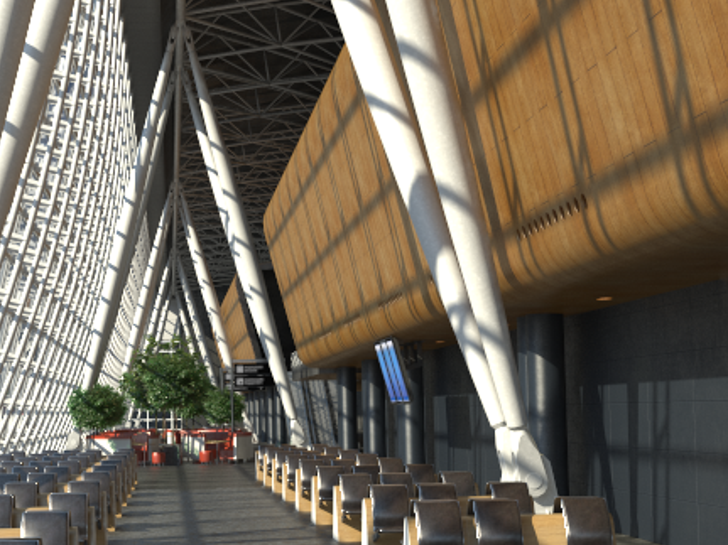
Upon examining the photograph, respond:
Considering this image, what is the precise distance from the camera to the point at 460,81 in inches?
710

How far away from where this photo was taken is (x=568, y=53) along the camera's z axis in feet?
45.7

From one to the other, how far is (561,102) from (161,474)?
2878cm

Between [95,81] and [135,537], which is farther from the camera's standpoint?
[95,81]

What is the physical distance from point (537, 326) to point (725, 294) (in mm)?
5577

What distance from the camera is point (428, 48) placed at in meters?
17.4

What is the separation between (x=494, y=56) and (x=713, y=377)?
423cm

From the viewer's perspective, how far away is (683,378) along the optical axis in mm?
17531

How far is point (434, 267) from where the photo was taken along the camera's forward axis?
64.6ft

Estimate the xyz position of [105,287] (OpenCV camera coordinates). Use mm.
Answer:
(-8643, 506, 49308)

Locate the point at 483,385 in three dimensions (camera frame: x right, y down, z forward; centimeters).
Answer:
(153, 146, 1926)

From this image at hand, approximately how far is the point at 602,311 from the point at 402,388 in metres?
9.03

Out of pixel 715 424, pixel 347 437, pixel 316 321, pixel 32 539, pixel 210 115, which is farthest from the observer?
pixel 210 115

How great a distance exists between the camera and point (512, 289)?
1869 cm

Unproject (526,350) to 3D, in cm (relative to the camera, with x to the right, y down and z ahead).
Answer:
(237, 115, 2216)

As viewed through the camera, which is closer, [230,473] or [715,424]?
[715,424]

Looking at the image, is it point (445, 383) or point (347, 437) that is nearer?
point (445, 383)

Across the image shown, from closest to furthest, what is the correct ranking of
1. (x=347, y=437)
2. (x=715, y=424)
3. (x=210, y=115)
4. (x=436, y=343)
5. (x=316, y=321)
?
(x=715, y=424) → (x=436, y=343) → (x=316, y=321) → (x=347, y=437) → (x=210, y=115)

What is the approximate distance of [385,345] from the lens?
97.5ft

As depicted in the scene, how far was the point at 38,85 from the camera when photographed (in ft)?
64.6

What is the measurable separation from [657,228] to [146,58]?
40.4 meters

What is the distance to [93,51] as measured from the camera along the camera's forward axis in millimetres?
34766

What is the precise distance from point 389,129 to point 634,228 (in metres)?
7.04
